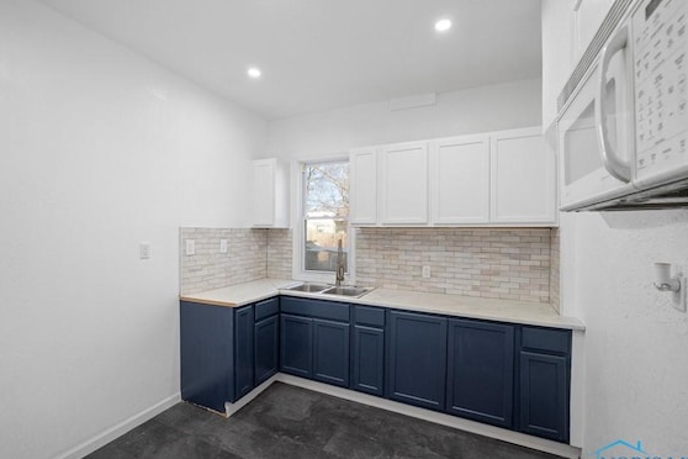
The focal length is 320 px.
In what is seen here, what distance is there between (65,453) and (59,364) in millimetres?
553

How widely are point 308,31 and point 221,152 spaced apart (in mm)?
1518

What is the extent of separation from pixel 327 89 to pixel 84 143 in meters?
1.98

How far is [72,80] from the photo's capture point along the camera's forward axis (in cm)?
197

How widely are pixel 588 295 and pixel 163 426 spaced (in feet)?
9.77

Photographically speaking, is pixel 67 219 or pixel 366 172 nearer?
pixel 67 219

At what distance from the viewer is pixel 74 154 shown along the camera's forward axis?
1.97 meters

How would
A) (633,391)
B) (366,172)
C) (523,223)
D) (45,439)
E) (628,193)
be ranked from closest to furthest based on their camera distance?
(628,193), (633,391), (45,439), (523,223), (366,172)

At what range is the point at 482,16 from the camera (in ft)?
6.68

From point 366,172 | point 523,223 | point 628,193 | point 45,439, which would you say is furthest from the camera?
point 366,172

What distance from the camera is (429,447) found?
7.05ft

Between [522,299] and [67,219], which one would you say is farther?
[522,299]

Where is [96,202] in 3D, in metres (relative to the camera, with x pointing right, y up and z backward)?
(-1.67, 0.18, -2.09)

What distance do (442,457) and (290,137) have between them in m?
3.30

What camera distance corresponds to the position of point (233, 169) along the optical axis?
3.33 meters

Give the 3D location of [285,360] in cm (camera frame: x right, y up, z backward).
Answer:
(-55, -123, -294)

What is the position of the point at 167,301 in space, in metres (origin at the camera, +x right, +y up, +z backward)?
(-1.47, -0.60, -2.57)

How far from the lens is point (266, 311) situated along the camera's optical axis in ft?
9.24

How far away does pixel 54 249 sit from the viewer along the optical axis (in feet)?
6.11

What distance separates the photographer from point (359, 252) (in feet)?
11.0

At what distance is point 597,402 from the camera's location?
5.72 ft

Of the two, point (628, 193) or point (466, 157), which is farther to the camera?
point (466, 157)

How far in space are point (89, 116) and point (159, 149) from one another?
1.71 feet
